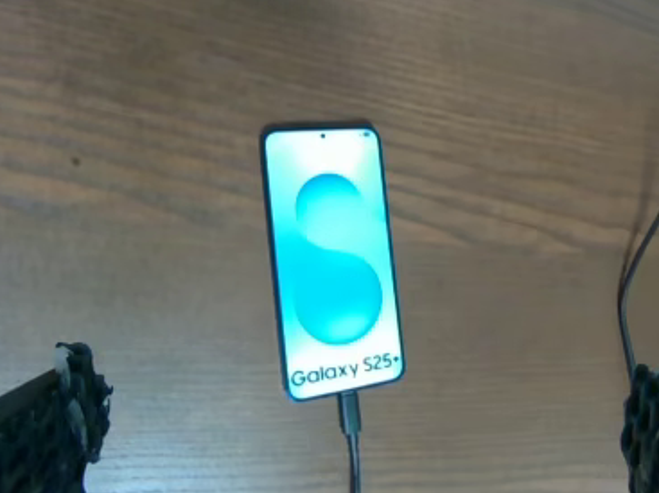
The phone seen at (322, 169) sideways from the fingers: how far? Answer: Left 1.1 in.
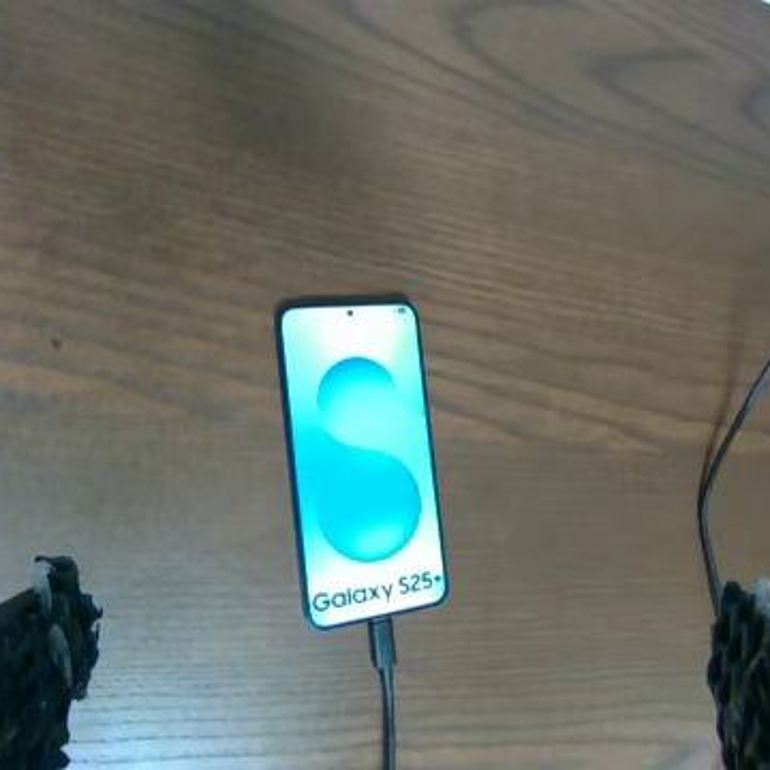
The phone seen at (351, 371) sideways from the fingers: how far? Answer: Left 1.1 in.
